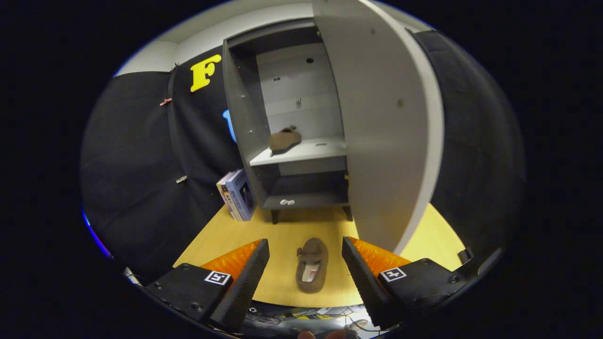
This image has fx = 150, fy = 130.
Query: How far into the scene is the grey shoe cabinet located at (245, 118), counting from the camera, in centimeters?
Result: Roughly 47.4 centimeters.
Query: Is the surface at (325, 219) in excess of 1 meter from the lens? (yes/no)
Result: No.
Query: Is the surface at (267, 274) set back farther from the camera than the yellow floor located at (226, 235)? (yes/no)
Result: No.
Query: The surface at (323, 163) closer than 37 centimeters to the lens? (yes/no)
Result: No.
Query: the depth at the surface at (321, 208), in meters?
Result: Roughly 0.712 meters.
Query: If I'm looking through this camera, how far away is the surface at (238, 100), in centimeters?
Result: Roughly 41.6 centimeters.
